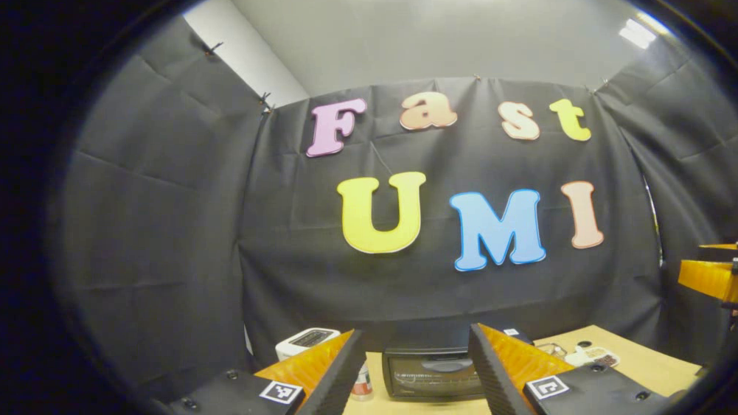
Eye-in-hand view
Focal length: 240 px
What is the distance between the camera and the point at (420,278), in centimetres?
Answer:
83.2
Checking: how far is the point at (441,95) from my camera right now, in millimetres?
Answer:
1031
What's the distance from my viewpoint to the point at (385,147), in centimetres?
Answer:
100.9
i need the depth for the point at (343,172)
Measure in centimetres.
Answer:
102.0
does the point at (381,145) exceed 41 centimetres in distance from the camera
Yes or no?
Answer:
Yes
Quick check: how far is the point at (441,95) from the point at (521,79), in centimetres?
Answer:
54.8
